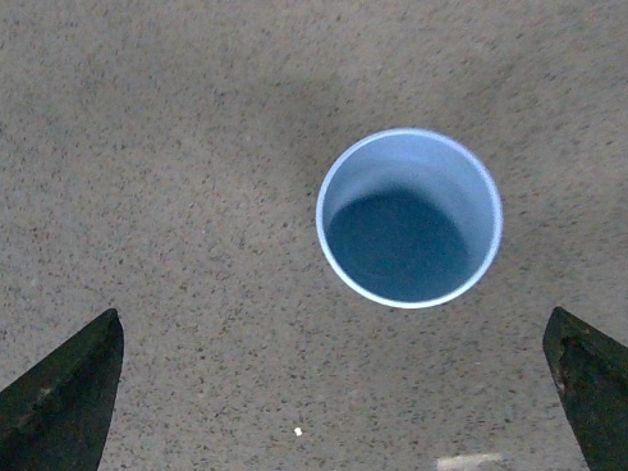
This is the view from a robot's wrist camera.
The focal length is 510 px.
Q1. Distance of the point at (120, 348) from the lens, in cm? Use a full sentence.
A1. The point at (120, 348) is at a depth of 9.9 centimetres.

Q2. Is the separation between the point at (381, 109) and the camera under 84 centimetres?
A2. Yep

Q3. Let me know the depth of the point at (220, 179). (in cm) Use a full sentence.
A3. The camera sees the point at (220, 179) at a depth of 33.2 centimetres.

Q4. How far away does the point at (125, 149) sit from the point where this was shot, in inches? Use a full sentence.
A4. Relative to the camera, the point at (125, 149) sits at a depth of 13.2 inches.

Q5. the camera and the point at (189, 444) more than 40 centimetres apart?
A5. Nope

